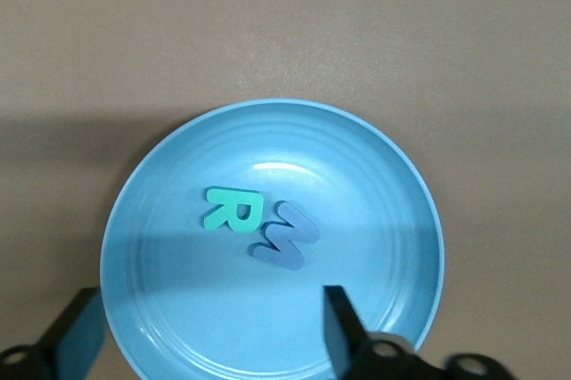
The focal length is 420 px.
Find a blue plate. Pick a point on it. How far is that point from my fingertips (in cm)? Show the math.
Where the fingertips would meet: at (213, 295), depth ≈ 16.4 cm
Blue plate: at (154, 316), depth ≈ 24.9 cm
Ahead = object depth − fingertip depth = 24.9 − 16.4 = 8.5 cm
Right of the fingertips ≈ -4.1 cm
Down from the fingertips ≈ 4.3 cm
Total distance = √(ahead² + right² + down²) = √(8.5² + (-4.1)² + 4.3²) = 10.4 cm
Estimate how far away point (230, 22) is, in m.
0.247
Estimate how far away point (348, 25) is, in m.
0.252
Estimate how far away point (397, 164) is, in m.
0.240
